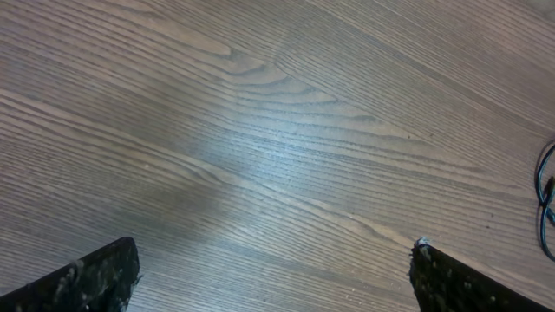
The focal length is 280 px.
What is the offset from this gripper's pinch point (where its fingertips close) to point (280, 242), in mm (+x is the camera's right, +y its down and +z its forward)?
(3, 62, 218)

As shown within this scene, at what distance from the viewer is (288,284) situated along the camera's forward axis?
316mm

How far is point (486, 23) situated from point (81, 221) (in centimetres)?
55.1

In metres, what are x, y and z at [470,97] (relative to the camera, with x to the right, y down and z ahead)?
(0.262, -0.081, 0.381)

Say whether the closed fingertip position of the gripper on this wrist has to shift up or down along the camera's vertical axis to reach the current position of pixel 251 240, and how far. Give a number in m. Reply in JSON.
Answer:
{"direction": "down", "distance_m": 0.057}

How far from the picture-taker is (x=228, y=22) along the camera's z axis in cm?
29.9

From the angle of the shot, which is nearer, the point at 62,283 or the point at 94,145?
the point at 62,283

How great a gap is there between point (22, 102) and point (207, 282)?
243mm

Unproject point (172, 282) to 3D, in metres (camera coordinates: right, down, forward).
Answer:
(-0.108, 0.128, 0.284)

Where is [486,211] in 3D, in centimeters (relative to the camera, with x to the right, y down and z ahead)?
(29.1, 7.7, 38.9)

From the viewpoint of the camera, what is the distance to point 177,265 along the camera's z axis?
286 mm

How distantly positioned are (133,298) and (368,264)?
0.261 metres

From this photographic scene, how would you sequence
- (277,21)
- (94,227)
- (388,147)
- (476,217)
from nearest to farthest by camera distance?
(94,227), (277,21), (388,147), (476,217)

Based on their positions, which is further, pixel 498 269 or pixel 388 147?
pixel 498 269

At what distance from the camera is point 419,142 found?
0.360 m

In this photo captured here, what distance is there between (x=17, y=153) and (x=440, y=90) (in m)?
0.471

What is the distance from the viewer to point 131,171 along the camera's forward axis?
0.900ft

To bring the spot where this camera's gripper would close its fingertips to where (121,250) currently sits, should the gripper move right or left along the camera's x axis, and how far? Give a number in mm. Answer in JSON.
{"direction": "left", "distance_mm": 47}

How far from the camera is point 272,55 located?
31.1 cm

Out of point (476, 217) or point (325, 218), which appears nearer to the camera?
point (325, 218)

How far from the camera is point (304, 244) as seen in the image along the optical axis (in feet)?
1.051

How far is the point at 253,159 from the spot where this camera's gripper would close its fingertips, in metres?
0.214

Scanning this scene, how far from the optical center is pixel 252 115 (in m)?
0.305

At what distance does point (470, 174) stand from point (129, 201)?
1.384ft

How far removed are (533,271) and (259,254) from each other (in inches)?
16.34

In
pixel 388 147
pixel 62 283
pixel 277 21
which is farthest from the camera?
pixel 388 147

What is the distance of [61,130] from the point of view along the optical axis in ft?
0.851
